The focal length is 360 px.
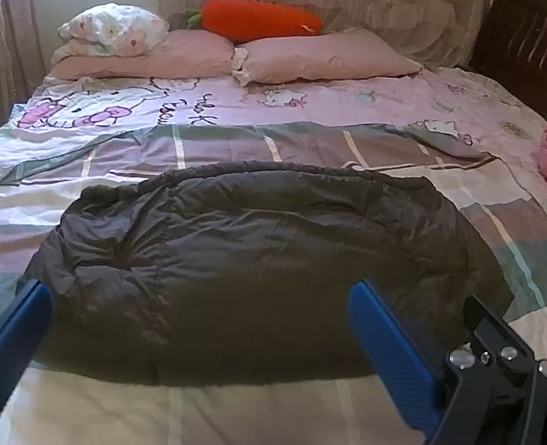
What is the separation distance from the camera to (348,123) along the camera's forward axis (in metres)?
0.977

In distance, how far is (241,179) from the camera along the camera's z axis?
1.547 feet

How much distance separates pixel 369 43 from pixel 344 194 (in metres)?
1.173

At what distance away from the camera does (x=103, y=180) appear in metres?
0.678

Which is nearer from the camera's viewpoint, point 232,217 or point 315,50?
point 232,217

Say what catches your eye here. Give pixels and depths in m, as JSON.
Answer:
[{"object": "brown quilted jacket", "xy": [252, 258], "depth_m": 0.398}, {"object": "plaid quilt", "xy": [176, 429], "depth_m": 0.366}]

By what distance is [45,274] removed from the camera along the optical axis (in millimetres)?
365

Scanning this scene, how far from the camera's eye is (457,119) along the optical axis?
3.503 feet

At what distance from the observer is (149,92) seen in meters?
1.061

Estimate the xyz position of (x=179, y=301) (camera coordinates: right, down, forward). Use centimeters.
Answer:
(-9.7, 8.5, 36.9)

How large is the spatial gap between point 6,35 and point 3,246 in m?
1.328

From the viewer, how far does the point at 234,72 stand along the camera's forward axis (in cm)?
116.0

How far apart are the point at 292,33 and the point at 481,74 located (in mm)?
1022

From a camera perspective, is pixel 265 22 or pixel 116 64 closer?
pixel 116 64

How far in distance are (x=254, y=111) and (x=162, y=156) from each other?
34.1cm

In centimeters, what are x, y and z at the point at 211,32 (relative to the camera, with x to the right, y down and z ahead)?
(-23.4, -77.8, 133.2)

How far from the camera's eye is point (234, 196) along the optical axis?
0.456m

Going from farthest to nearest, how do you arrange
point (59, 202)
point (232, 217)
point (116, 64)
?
point (116, 64) > point (59, 202) > point (232, 217)
